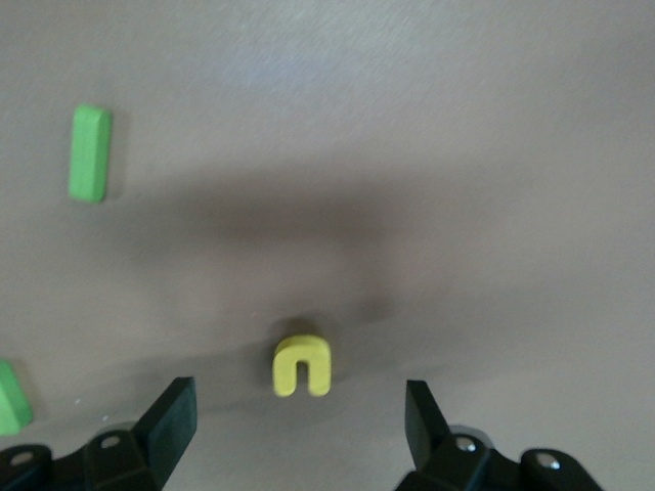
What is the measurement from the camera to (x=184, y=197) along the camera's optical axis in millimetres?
146

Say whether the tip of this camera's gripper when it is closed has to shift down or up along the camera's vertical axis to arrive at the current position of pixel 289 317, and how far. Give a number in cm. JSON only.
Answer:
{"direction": "up", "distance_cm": 3.1}

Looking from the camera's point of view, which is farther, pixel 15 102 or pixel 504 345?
pixel 504 345

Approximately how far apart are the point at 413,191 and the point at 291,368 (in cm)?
8.5

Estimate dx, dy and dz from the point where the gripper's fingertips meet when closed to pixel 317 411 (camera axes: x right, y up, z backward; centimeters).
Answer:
(0.5, -1.3, -1.2)

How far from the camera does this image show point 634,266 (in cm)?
15.8

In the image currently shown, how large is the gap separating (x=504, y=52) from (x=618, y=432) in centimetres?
17.7

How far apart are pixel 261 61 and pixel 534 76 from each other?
0.095 metres

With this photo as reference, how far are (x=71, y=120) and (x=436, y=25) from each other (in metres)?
0.130

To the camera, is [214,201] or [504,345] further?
[504,345]

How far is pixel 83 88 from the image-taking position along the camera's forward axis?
134 millimetres

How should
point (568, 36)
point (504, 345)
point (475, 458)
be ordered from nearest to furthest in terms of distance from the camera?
1. point (475, 458)
2. point (568, 36)
3. point (504, 345)

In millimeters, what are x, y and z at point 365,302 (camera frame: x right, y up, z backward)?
(14, -22, -160)

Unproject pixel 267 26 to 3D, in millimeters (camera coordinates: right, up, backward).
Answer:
(-21, 73, -130)

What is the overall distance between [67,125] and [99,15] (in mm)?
38

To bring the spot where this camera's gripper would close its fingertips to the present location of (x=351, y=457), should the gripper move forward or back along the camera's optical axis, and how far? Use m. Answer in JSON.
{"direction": "forward", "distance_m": 0.020}

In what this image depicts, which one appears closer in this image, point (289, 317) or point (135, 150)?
point (135, 150)

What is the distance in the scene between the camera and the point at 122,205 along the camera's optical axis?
146mm

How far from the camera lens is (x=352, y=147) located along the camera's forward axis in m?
0.142

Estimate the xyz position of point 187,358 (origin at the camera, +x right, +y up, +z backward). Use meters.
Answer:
(-0.060, -0.047, -0.166)

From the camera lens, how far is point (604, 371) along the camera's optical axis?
6.80 inches

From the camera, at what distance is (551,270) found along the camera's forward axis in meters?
0.158

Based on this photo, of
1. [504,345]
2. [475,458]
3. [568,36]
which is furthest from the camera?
[504,345]

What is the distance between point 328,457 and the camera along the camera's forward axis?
183mm

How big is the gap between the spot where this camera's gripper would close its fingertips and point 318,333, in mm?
25

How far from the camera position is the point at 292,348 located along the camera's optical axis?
158 millimetres

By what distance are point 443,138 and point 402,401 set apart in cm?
11.3
